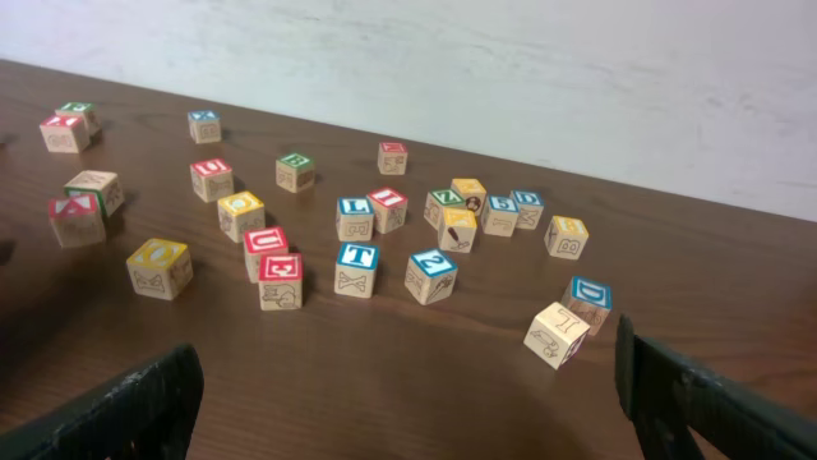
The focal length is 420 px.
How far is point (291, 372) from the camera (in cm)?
26.4
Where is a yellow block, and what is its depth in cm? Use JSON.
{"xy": [157, 254], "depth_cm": 29.1}
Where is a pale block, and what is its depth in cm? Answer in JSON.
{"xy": [355, 266], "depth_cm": 31.0}
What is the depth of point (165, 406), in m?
0.08
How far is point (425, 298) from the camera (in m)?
0.33
